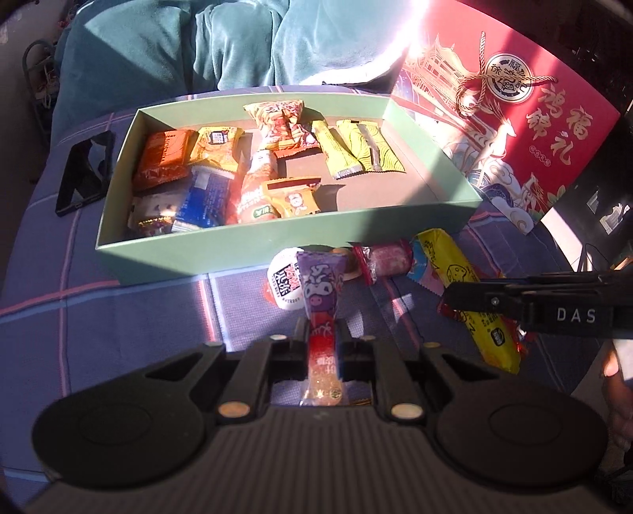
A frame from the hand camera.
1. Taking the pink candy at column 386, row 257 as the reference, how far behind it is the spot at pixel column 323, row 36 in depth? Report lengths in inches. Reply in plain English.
The spot at pixel column 323, row 36 is farther from the camera than the pink candy at column 386, row 257 by 6.5 inches.
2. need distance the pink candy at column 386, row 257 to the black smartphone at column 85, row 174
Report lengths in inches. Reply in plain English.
Straight-line distance, the pink candy at column 386, row 257 to the black smartphone at column 85, row 174: 15.2 inches.
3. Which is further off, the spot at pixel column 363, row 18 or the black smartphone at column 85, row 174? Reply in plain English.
Measured from the camera, the farther of the spot at pixel column 363, row 18 and the black smartphone at column 85, row 174 is the spot at pixel column 363, row 18.
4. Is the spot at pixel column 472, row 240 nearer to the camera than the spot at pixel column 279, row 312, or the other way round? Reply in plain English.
Of the spot at pixel column 472, row 240 and the spot at pixel column 279, row 312, the one nearer the lens is the spot at pixel column 279, row 312.
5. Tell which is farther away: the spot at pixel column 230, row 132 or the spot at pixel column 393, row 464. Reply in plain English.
In this photo, of the spot at pixel column 230, row 132 and the spot at pixel column 393, row 464, the more distant one is the spot at pixel column 230, row 132.
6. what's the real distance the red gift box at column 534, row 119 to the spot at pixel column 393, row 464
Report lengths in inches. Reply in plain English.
The red gift box at column 534, row 119 and the spot at pixel column 393, row 464 sit about 16.9 inches from each other.
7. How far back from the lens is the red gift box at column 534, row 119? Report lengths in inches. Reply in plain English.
The camera is separated from the red gift box at column 534, row 119 by 11.3 inches.
